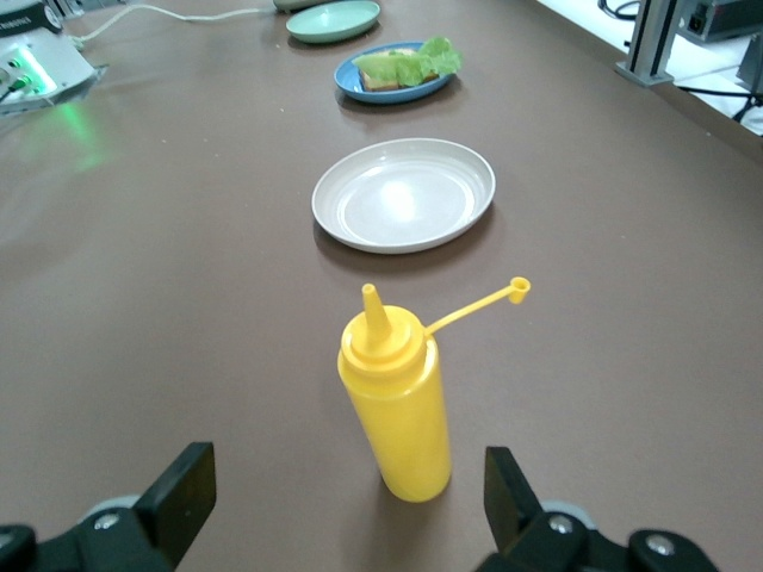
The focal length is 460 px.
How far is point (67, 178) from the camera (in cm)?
68.5
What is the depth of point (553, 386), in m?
0.341
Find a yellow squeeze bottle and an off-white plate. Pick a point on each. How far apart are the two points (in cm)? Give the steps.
Yellow squeeze bottle: pixel (388, 362), depth ≈ 19.8 cm
Off-white plate: pixel (401, 196), depth ≈ 52.0 cm
Difference in the image plane ≈ 13.7 cm
Depth difference = 52.0 - 19.8 = 32.2 cm
Total distance = √(difference in the image plane² + depth difference²) = √(13.7² + 32.2²) = 35.0 cm
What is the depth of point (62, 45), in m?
0.923
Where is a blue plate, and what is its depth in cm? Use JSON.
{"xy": [348, 74], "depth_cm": 74.5}
